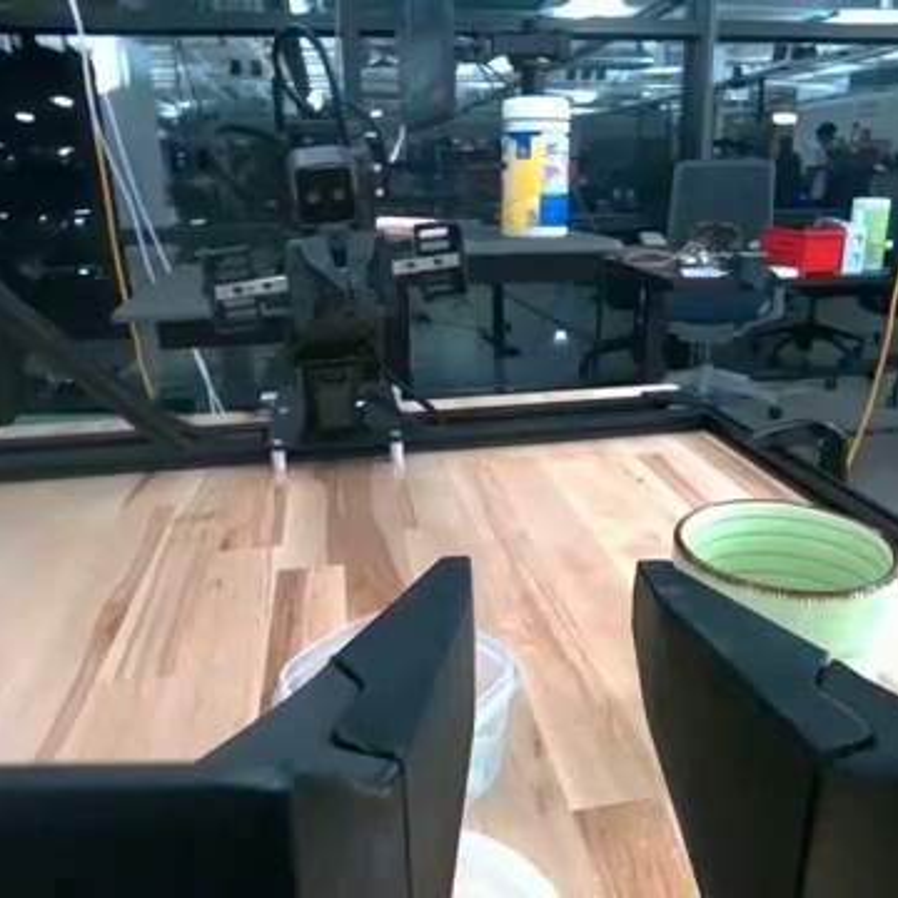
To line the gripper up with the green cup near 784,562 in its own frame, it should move 4.9 inches to the right and 4.8 inches down.
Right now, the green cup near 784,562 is 11.4 inches from the gripper tips.
